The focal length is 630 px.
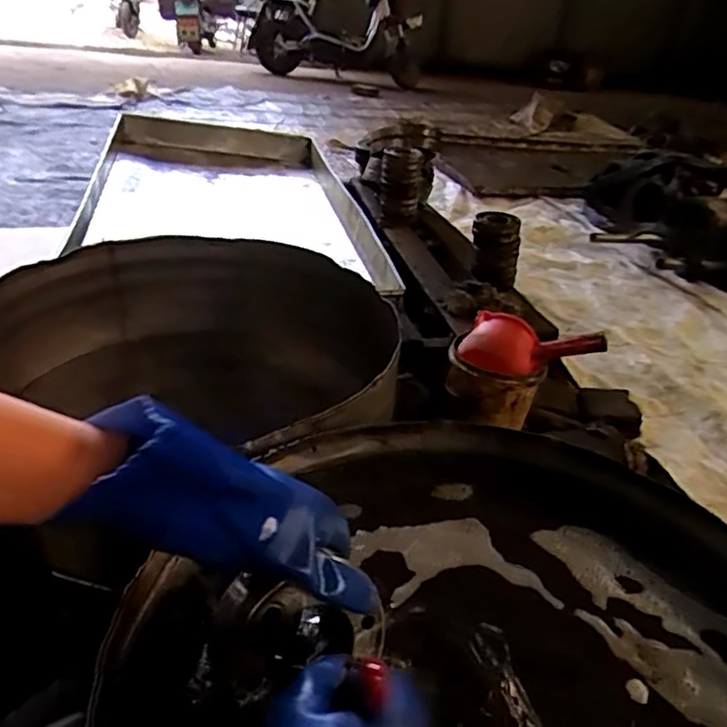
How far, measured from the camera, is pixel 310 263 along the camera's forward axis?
107.7 cm

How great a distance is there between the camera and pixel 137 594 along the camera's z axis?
502 millimetres

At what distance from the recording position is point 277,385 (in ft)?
3.52

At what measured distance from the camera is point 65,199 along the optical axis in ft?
7.63

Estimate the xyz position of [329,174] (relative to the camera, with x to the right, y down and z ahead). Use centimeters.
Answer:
(-12.0, -66.4, 220.3)

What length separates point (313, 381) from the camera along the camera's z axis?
105.6 cm

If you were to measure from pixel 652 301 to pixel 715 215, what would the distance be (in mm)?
324

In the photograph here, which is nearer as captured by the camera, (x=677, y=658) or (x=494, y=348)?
(x=677, y=658)

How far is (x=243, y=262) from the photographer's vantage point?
1.12 meters

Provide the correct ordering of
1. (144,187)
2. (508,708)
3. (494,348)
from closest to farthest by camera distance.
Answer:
(508,708)
(494,348)
(144,187)

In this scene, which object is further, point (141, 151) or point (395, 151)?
point (141, 151)

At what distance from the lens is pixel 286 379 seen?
107.3 centimetres

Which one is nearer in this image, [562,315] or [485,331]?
[485,331]

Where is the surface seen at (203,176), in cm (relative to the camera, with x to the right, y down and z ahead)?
(-57.8, -67.6, 226.0)

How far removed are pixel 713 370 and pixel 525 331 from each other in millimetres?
732

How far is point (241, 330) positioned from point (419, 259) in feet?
2.52

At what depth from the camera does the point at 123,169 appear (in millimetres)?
2249

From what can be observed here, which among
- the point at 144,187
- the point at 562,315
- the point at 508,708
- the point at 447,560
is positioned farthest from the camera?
the point at 144,187

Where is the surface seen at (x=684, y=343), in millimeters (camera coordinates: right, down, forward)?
(829, -52, 1619)

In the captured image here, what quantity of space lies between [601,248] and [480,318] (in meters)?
1.11

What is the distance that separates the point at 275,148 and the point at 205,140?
0.866 feet

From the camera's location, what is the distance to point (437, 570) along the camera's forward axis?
0.56 m

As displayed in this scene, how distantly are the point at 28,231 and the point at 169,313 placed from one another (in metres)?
1.32
